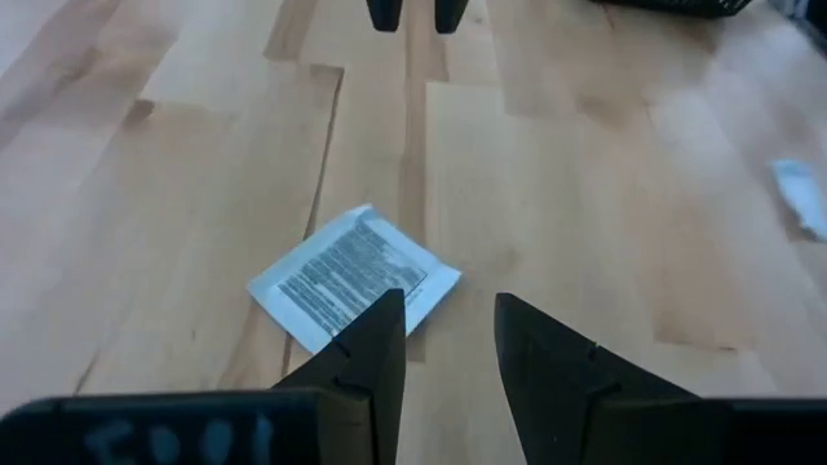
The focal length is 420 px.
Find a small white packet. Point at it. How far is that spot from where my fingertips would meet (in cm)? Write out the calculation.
Where the fingertips would meet: at (456, 309), depth ≈ 11.0 cm
Small white packet: at (357, 260), depth ≈ 15.5 cm
Ahead = object depth − fingertip depth = 15.5 − 11.0 = 4.5 cm
Right of the fingertips ≈ -3.2 cm
Down from the fingertips ≈ -1.0 cm
Distance = √(ahead² + right² + down²) = √(4.5² + (-3.2)² + (-1.0)²) = 5.6 cm
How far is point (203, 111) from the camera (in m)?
0.19
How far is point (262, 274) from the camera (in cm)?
14.6
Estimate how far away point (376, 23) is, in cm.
12.1
